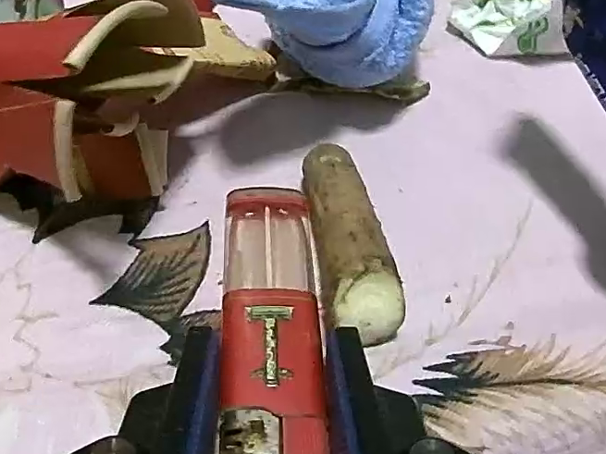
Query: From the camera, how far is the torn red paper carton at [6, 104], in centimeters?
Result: 12.6 cm
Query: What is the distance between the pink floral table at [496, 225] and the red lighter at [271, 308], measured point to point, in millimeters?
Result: 80 mm
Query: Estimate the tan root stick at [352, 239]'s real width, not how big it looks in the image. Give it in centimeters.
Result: 1.8 cm
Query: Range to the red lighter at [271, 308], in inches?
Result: 5.0 in
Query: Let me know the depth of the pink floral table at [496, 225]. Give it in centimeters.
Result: 16.4 cm
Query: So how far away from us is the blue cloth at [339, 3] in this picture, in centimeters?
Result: 15.7 cm
